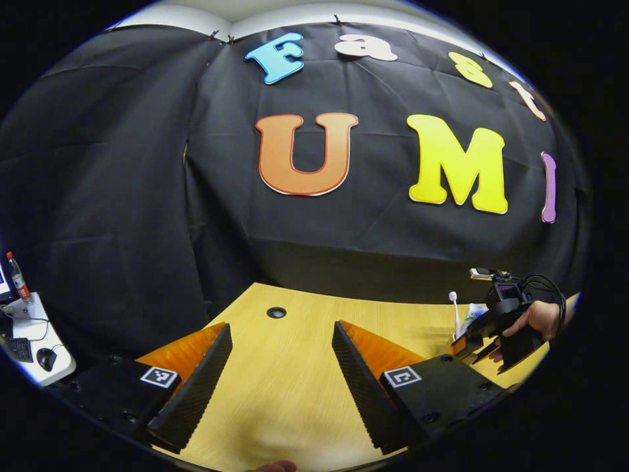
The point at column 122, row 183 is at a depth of 39.0 centimetres.
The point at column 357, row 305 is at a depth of 58.3 centimetres.
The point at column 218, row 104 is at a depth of 53.1 centimetres.
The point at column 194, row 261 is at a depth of 62.7 centimetres.
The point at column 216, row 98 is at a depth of 52.4 centimetres.
